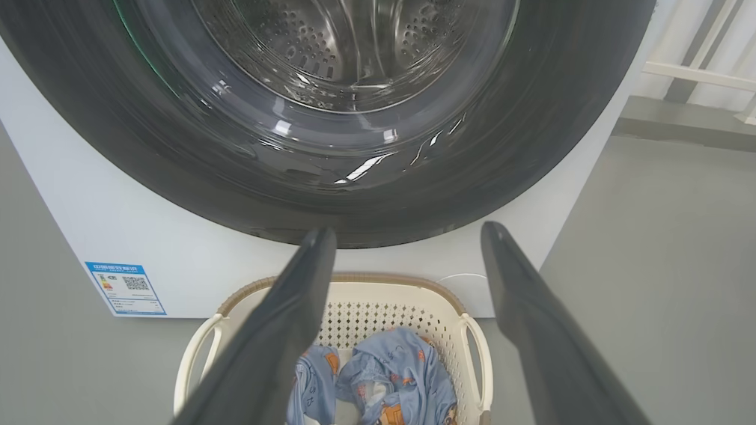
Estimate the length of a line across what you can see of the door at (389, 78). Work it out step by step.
Real span ≈ 44.8 cm
Edge pixels: (30, 78), (623, 78)
Span in pixels = 623 - 30 = 593 px
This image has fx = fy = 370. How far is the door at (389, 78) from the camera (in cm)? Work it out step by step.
Depth = focal length × real span / span in pixels = 370 × 44.8 / 593 = 28.0 cm
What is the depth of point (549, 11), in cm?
27.4
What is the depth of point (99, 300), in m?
0.502
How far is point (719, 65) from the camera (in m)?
1.110
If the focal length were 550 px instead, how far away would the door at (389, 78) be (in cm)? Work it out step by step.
Depth = focal length × real span / span in pixels = 550 × 44.8 / 593 = 41.6 cm
